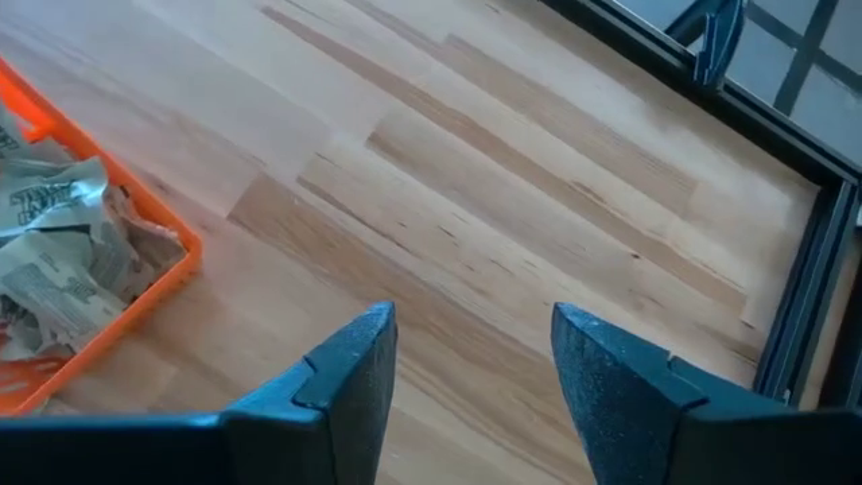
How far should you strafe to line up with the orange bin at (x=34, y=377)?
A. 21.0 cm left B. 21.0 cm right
A
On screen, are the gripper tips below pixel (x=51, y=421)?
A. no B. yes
A
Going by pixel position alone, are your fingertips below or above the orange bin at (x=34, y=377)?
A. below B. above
B
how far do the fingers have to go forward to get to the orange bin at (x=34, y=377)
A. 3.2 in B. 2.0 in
A
